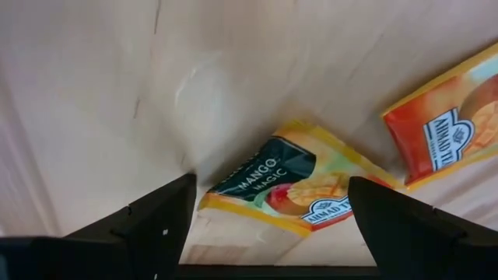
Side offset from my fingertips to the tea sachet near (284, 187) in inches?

right: 0.2 inches

